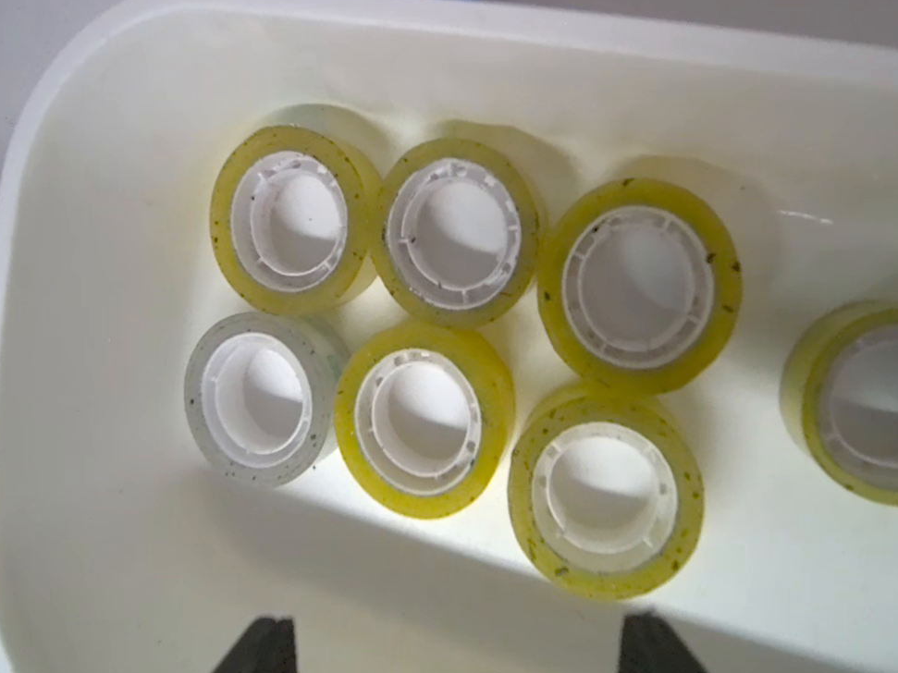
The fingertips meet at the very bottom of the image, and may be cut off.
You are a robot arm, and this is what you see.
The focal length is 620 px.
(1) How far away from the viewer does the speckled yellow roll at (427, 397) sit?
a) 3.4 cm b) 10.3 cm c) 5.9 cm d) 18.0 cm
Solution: d) 18.0 cm
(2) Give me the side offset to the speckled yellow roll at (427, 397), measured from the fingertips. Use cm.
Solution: 0.8 cm to the left
